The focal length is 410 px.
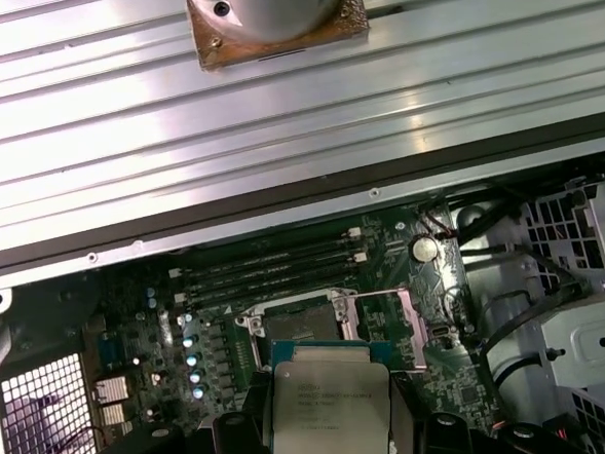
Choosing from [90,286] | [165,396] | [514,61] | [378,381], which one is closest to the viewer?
[378,381]

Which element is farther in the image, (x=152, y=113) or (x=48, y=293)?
(x=152, y=113)

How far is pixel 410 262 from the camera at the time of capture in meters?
0.336

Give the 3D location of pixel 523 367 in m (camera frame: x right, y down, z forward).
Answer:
(0.184, 0.117, 0.333)

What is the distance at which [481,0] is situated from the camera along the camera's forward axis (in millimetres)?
371

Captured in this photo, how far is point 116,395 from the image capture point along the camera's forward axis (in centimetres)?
30.6

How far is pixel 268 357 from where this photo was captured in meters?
0.333

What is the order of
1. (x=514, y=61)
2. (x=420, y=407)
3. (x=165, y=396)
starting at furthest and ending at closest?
(x=514, y=61)
(x=165, y=396)
(x=420, y=407)

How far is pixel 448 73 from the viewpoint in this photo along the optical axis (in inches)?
14.37

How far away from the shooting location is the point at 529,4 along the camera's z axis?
1.205 feet

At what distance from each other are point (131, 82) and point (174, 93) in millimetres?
42

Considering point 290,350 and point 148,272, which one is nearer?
point 290,350

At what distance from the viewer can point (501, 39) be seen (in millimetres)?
366

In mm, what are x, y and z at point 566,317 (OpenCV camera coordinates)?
(165, 57, 249)

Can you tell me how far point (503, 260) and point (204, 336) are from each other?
263 millimetres

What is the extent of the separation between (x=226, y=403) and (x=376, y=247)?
17.7cm

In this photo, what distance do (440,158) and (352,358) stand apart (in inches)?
4.04

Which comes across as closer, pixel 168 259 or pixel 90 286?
pixel 90 286

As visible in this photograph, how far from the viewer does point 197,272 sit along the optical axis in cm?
33.8

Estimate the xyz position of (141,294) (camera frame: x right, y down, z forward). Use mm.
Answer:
(-135, 56, 340)

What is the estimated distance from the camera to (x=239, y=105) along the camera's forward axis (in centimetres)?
37.2

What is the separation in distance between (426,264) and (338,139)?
0.133m
